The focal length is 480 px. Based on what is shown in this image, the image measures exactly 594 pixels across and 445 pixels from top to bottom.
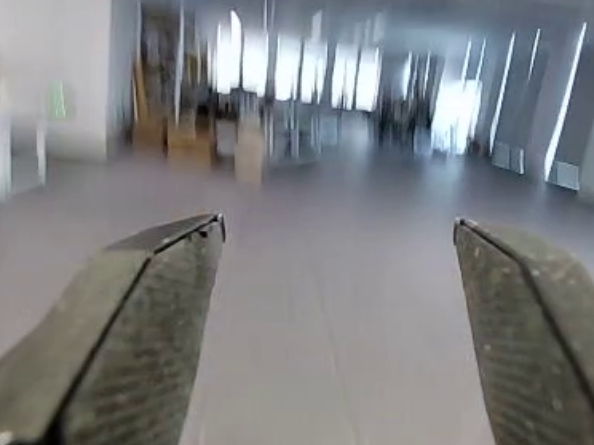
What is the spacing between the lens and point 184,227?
0.09 meters

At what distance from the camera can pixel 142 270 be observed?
7.2 centimetres

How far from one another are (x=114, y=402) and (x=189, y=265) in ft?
0.09

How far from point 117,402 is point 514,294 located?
0.179ft

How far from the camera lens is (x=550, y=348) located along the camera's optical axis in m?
0.06

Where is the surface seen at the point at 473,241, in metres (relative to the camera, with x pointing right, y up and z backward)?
(0.032, -0.003, -0.084)

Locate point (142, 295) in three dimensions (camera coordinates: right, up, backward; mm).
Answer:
(-21, -10, -69)

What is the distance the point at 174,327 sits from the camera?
0.252 ft

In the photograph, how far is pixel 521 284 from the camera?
0.07 m

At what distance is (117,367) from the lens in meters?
0.06

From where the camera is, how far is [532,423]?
0.06m

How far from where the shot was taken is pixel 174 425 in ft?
0.25

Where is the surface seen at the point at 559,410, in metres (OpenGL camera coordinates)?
(0.032, -0.023, -0.056)

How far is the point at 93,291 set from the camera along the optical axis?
69mm
